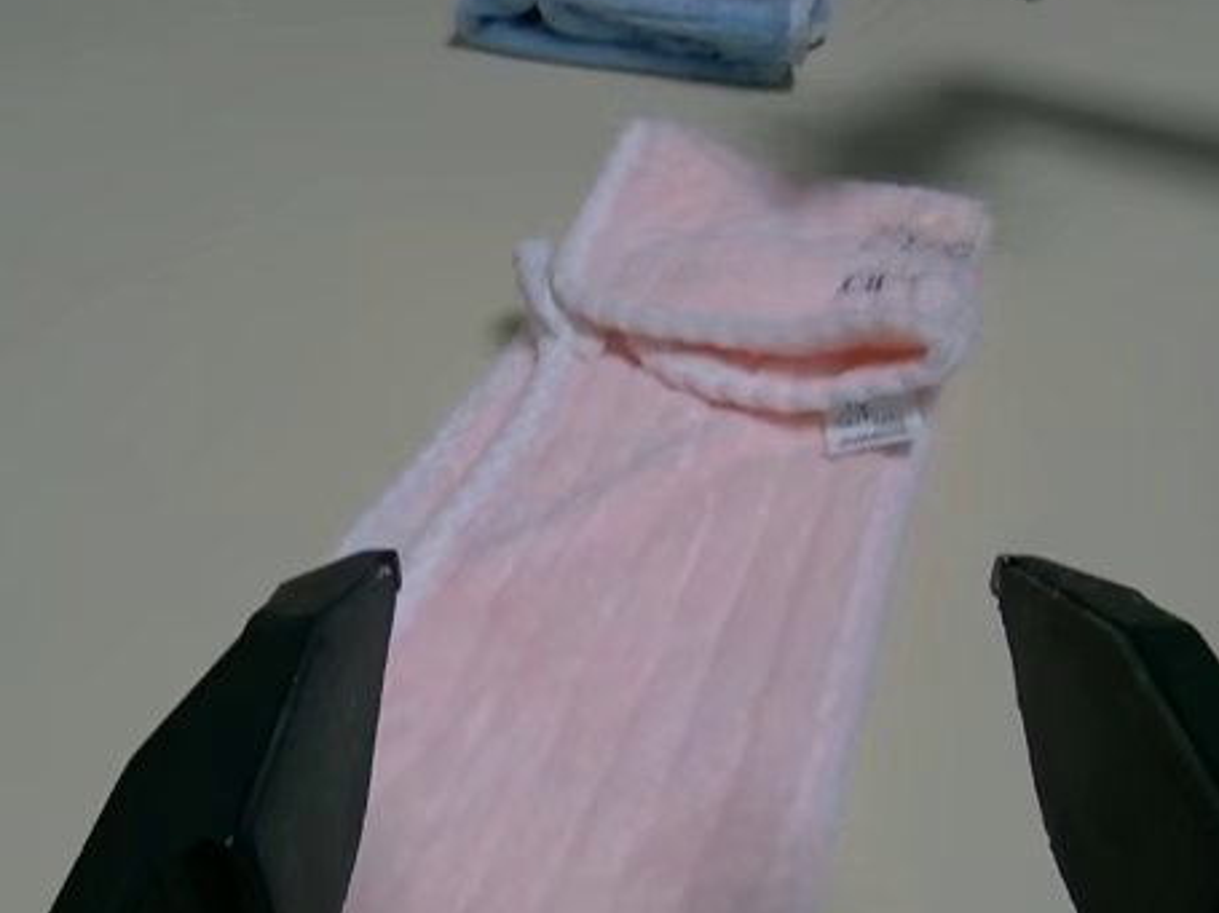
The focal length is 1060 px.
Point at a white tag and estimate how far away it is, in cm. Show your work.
Pixel: (885, 419)
Edges: (825, 431), (921, 416)
Apparent span = sqrt((921 - 825)**2 + (431 - 416)**2) = 97 px
Actual span ~ 2.9 cm
Depth = focal length * actual span / apparent span = 1060 * 2.9 / 97 = 31.7 cm
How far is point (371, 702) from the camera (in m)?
0.108
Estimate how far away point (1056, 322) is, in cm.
34.4
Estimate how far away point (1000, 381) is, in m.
0.319
